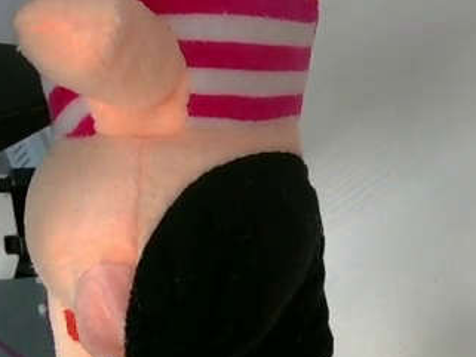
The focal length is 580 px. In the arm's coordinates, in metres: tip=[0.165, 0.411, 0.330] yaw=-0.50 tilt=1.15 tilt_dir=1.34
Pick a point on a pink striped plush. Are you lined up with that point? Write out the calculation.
Pink striped plush: at (242, 24)
Where the gripper would land if lowered straight down: (170, 331)
Offset right in the image ≈ 0.033 m
Offset up in the image ≈ 0.063 m
Image right, in the arm's axes = (cos(yaw), sin(yaw)) = (cos(-0.50), sin(-0.50)) = (0.878, -0.479)
Image up, in the arm's axes = (-sin(yaw), cos(yaw)) = (0.479, 0.878)
Move = offset right × image right + offset up × image up = 0.033 × (0.878, -0.479) + 0.063 × (0.479, 0.878) = (0.059, 0.040) m
Goal = tip + move = (0.165, 0.411) + (0.059, 0.040) = (0.224, 0.451) m
Length of the move = √(0.059² + 0.040²) = 0.071 m
Lined up (within 0.02 m)? 0.071 ≥ 0.02, so no
